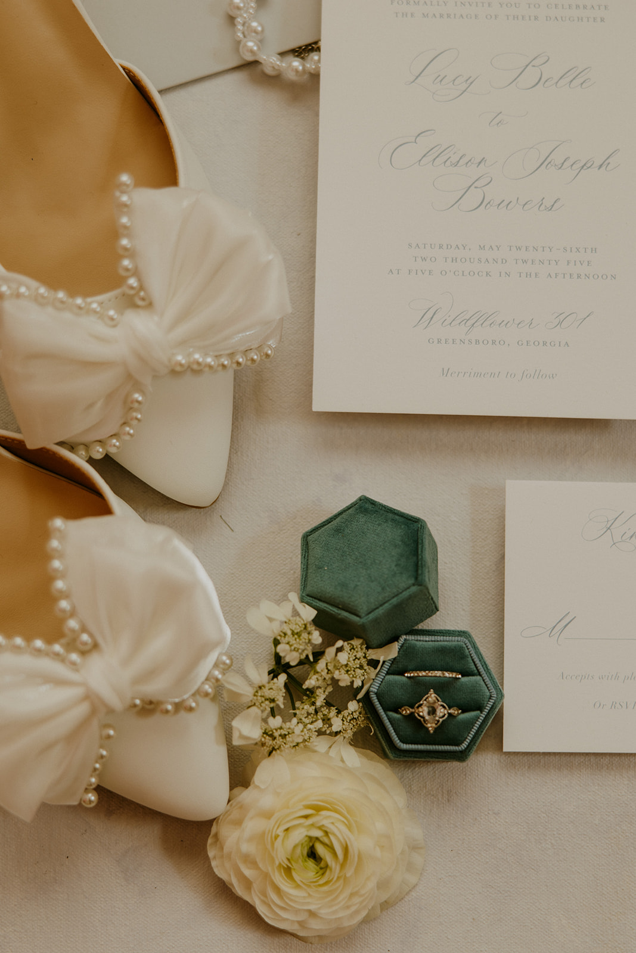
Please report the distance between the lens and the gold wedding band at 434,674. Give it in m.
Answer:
Approximately 0.299 metres.
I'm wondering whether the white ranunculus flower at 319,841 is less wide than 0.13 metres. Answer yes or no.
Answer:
Yes.
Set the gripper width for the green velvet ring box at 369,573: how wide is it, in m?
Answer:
0.046 metres
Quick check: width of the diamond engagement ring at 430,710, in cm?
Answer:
Maybe 2.1 centimetres.
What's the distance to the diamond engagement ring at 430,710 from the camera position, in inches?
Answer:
The camera is 11.7 inches from the diamond engagement ring at 430,710.
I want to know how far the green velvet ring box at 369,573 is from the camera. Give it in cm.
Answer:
Looks like 29.3 centimetres.
